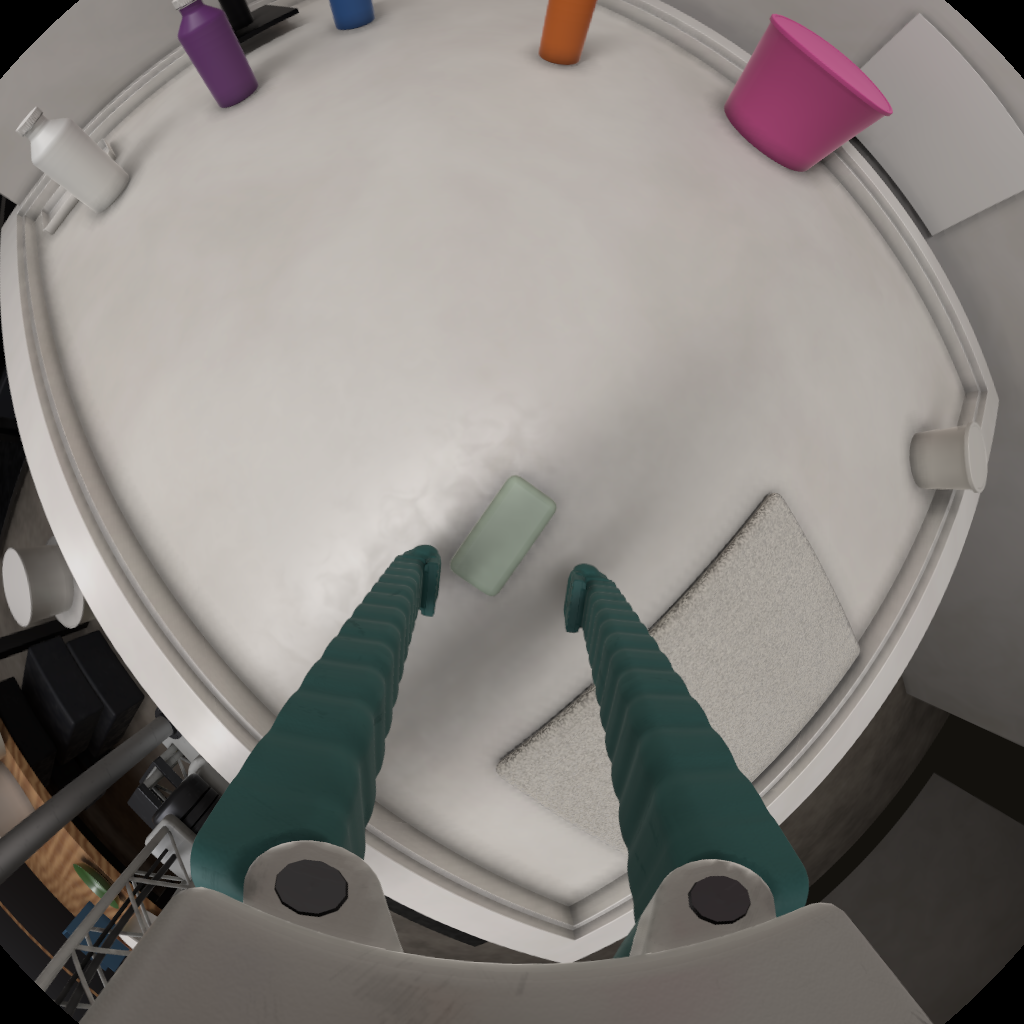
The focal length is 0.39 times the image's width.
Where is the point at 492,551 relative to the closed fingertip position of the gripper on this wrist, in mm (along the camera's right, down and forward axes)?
(-10, -24, 37)

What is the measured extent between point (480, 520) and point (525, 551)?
4.6cm

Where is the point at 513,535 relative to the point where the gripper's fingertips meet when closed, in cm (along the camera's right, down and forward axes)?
(0.8, -3.7, 3.8)

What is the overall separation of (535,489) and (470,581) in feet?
0.311

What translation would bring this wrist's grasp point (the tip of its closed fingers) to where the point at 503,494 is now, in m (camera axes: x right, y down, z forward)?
(0.000, -0.071, 0.037)

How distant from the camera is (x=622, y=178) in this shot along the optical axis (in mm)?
356

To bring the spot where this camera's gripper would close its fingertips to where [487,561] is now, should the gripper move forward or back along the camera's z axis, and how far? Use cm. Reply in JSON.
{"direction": "forward", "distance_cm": 3.7}

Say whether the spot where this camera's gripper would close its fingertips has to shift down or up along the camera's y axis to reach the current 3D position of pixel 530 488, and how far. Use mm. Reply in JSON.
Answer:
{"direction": "up", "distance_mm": 76}

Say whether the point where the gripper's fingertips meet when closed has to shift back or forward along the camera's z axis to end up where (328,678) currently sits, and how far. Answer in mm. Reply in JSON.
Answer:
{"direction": "back", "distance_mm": 205}

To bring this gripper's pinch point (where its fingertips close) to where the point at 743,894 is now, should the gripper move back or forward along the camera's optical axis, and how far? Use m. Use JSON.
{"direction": "back", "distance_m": 0.267}

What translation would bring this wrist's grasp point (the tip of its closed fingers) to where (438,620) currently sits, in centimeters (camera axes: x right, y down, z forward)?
(-6.1, 4.3, 5.9)

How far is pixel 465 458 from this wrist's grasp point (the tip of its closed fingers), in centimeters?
12.3

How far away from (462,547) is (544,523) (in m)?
0.072

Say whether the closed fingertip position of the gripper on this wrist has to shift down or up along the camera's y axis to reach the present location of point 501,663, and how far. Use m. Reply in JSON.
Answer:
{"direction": "down", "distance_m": 0.086}

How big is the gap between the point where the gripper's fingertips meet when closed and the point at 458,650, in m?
0.104

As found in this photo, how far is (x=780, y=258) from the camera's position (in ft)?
1.240

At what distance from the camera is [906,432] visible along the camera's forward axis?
1.340ft

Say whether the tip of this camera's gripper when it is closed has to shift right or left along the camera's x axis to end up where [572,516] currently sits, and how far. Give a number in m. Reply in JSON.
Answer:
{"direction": "right", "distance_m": 0.062}

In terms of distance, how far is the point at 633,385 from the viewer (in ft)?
1.197

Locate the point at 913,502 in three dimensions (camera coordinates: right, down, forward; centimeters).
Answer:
(63.6, -1.5, 41.4)
